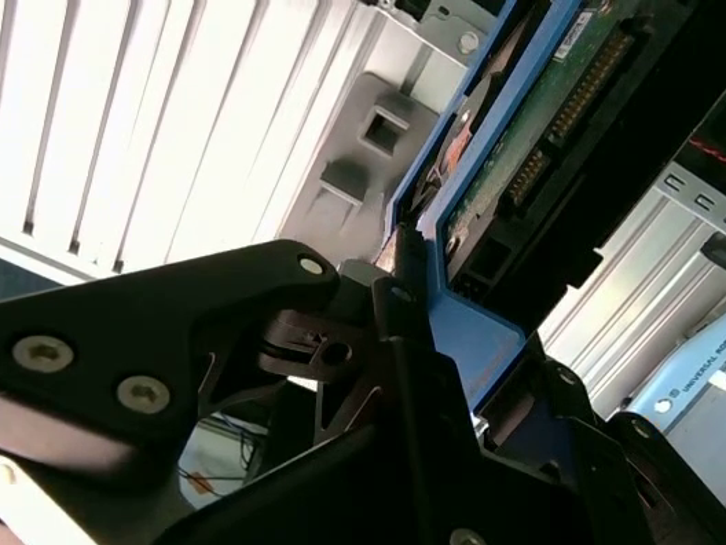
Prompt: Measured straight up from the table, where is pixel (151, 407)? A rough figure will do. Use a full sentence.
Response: Measured up from the table, pixel (151, 407) is at 403 millimeters.

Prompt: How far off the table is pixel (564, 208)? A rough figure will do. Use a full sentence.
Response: Relative to the table, the height of pixel (564, 208) is 337 millimeters.

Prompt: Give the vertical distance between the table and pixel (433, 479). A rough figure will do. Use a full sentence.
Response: Relative to the table, the height of pixel (433, 479) is 404 millimeters.

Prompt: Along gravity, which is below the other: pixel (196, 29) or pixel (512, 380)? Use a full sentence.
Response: The one that's lower is pixel (196, 29).

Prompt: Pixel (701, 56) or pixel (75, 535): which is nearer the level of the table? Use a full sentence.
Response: The one that's lower is pixel (701, 56).

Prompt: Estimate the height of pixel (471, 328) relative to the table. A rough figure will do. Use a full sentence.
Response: Relative to the table, the height of pixel (471, 328) is 344 millimeters.

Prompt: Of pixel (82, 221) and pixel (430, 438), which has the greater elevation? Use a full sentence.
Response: The one that's higher is pixel (430, 438).

